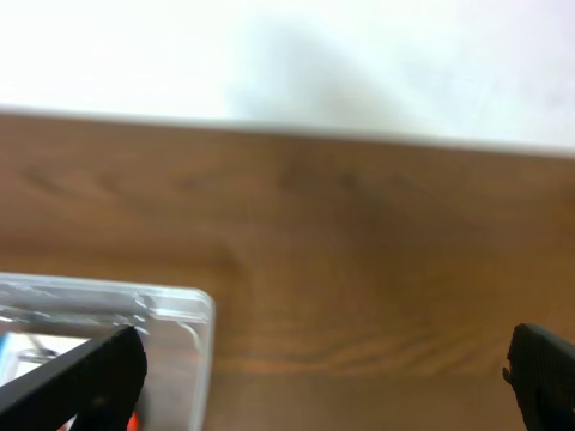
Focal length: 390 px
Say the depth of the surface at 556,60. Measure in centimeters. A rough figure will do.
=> 46 cm.
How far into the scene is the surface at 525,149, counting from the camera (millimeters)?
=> 625 mm.
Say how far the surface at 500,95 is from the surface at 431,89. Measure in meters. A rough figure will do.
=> 0.10 m.
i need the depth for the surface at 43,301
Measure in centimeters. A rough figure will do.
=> 45 cm.
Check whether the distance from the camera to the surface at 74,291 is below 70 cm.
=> Yep.
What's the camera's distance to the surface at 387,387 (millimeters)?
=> 458 mm.
